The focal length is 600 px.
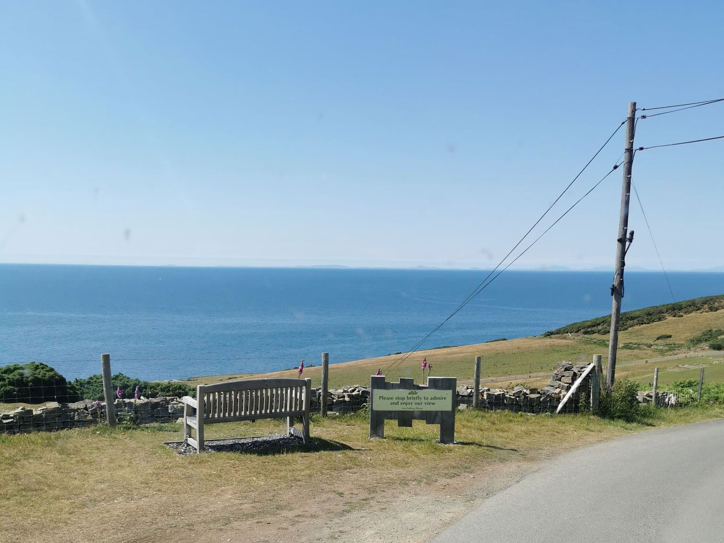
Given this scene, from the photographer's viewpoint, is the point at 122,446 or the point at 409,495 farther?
the point at 122,446

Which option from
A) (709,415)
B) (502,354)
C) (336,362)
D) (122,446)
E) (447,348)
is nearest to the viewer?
(122,446)

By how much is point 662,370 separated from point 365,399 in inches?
860

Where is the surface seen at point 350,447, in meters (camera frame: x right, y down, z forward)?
(-0.19, 2.93, 9.97)

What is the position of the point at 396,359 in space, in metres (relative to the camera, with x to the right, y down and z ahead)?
(2.43, 6.20, 42.03)

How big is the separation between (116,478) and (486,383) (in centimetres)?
2158

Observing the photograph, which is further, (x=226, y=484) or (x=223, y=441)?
(x=223, y=441)

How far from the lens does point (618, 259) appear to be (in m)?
15.5

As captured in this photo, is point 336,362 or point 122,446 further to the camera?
point 336,362

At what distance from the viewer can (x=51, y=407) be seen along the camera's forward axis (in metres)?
10.7

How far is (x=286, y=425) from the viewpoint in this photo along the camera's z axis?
11.1 metres

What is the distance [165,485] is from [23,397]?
1555 centimetres

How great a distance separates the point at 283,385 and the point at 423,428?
11.5 feet

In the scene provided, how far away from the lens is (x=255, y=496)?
7207mm

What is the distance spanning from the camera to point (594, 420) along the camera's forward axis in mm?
13852

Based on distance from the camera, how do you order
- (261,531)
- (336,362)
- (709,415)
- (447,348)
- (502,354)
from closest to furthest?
1. (261,531)
2. (709,415)
3. (502,354)
4. (447,348)
5. (336,362)

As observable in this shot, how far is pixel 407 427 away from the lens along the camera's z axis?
12.0 meters

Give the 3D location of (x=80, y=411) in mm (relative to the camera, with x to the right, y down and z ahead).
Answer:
(-5110, 2536, 10875)

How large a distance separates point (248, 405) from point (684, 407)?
1334 cm

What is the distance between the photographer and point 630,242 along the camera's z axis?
15242mm

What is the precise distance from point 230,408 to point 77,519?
321 cm

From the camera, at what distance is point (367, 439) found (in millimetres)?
10664

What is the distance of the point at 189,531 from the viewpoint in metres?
6.03
